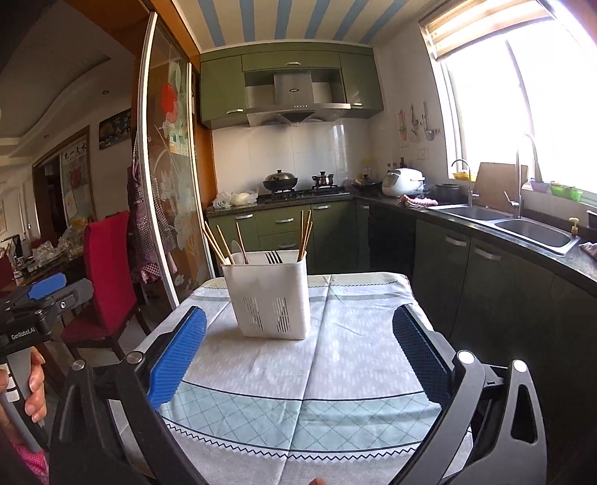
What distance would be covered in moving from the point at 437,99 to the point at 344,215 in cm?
130.0

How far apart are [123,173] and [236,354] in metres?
2.822

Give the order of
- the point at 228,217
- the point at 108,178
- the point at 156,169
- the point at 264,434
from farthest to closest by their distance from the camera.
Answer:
the point at 108,178
the point at 228,217
the point at 156,169
the point at 264,434

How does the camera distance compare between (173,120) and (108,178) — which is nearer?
(173,120)

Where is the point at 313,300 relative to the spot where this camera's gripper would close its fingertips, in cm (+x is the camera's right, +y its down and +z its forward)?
(3.9, 9.2, 40.4)

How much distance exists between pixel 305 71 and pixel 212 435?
2.508 metres

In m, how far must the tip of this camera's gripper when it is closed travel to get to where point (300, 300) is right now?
0.251

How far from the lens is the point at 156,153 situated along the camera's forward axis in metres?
0.988

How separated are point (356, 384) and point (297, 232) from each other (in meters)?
1.710

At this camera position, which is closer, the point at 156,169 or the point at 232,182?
the point at 156,169

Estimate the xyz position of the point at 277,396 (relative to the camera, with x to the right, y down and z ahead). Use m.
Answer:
(-0.028, 0.218, 0.282)

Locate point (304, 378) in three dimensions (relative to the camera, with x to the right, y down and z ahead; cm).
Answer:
(1.2, 20.4, 31.4)

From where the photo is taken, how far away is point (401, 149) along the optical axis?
1875 mm

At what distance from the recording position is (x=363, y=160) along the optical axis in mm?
2386

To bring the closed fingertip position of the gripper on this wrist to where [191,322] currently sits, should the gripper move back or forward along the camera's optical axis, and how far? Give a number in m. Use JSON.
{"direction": "back", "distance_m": 0.032}

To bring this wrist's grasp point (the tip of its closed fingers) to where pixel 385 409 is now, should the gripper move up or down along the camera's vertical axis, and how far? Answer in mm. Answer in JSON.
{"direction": "down", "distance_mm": 181}

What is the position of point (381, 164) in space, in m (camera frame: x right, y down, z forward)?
(0.904, -0.872, 2.230)

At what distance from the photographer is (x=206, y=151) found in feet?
6.674

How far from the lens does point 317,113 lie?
1.945 m

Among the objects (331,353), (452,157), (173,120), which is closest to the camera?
(331,353)

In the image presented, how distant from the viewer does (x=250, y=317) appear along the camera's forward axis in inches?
15.93

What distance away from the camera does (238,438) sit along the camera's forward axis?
8.29 inches

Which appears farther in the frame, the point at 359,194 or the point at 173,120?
the point at 359,194

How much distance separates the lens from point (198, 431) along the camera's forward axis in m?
0.215

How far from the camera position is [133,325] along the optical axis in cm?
155.3

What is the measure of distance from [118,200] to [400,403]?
10.239ft

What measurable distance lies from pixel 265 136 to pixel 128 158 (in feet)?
5.517
